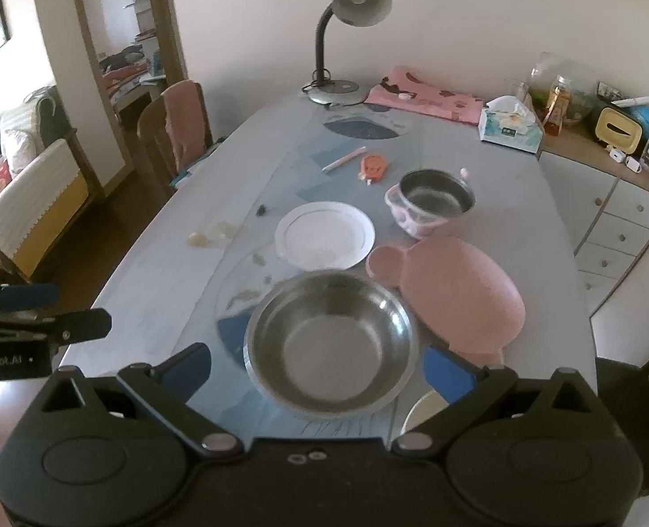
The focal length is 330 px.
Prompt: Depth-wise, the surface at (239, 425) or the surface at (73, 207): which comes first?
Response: surface at (239, 425)

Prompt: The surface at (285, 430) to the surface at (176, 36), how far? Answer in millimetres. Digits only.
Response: 2946

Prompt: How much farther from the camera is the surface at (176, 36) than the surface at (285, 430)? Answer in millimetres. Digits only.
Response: 1725

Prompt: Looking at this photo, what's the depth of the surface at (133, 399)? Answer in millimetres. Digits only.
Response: 69

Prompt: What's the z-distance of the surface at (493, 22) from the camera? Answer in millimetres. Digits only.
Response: 743

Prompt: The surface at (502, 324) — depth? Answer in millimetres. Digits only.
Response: 391

